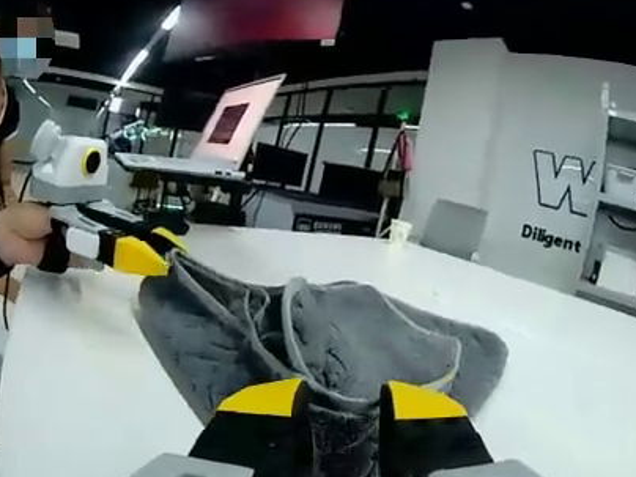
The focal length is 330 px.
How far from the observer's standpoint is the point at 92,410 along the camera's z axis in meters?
0.14

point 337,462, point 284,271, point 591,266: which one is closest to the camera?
point 337,462

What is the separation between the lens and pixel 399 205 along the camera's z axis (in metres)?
2.92

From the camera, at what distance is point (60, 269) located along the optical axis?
0.27m

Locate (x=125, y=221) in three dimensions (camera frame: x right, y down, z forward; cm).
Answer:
(-19.0, -1.6, 28.9)

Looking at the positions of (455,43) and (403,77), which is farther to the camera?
(403,77)

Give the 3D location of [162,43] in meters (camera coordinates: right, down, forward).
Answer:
(-2.265, -2.774, 3.811)

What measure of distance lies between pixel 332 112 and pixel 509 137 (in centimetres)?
267.1

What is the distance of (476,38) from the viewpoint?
7.794ft

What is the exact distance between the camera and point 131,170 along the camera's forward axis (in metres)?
0.54

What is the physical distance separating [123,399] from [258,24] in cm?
77.1

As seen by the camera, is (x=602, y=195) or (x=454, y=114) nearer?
(x=602, y=195)

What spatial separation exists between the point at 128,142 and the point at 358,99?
125.00 inches

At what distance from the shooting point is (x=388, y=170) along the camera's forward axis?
2801mm

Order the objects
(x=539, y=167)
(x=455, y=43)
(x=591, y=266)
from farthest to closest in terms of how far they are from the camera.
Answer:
(x=455, y=43) → (x=539, y=167) → (x=591, y=266)

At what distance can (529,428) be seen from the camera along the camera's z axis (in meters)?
0.20

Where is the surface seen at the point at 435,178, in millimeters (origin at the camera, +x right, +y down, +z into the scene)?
(1000, -510, 2698)

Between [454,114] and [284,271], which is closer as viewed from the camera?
[284,271]

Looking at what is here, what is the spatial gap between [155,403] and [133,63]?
20.055ft

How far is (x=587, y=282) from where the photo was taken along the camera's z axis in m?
1.60

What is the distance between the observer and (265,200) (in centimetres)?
259.8

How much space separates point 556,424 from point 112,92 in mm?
6884

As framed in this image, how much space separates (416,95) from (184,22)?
3.35 m
